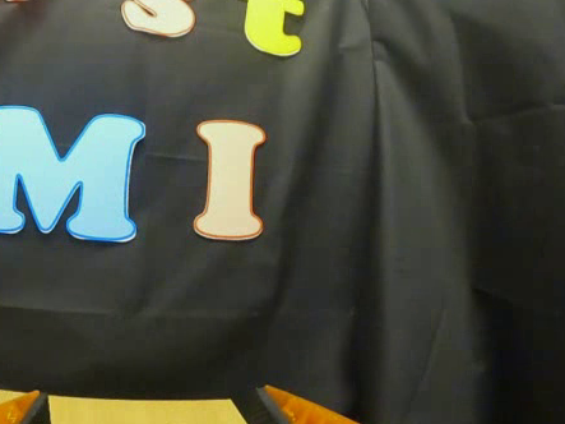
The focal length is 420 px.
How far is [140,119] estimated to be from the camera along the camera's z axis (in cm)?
86.2

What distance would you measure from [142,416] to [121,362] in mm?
215

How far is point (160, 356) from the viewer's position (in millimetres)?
832

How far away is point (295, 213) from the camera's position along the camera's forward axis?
0.999 meters

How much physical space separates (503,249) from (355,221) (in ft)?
1.214

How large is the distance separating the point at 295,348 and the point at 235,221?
35.9 cm

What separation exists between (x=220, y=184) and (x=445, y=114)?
0.553 meters

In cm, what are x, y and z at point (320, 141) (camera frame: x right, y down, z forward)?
(10.3, -20.0, 103.2)

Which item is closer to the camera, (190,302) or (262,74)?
(190,302)

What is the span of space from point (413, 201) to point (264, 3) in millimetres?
723

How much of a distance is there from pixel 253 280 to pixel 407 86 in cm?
65.8

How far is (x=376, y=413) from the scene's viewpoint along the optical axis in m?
0.720

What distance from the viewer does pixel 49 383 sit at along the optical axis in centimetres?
72.0

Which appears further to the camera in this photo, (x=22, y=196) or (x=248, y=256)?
(x=248, y=256)

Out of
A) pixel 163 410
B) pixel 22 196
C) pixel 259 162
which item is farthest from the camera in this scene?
pixel 259 162

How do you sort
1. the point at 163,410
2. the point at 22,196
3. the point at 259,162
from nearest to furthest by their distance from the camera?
the point at 163,410 → the point at 22,196 → the point at 259,162

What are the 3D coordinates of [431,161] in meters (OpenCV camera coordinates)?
(0.339, -0.123, 0.867)

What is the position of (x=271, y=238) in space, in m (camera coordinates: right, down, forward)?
(-0.026, 0.069, 0.964)

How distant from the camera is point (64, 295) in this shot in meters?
0.757

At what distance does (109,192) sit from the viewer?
0.819 m

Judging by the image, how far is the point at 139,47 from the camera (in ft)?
2.862

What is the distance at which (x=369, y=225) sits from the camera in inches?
36.86
